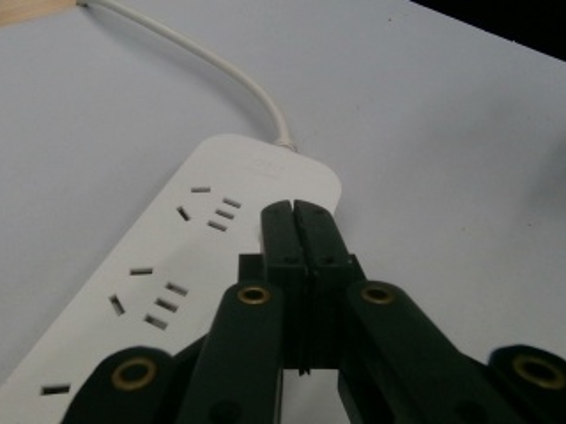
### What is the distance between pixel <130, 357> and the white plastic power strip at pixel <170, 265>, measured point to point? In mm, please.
~73 mm

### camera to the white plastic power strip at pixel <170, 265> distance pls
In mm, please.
~129 mm

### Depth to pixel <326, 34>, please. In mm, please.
~307 mm

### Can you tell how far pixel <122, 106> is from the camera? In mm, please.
~224 mm

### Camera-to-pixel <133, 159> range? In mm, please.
~199 mm

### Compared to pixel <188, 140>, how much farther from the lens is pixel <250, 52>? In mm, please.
~66 mm

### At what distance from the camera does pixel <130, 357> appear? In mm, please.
~58 mm

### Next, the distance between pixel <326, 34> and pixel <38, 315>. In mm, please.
~277 mm

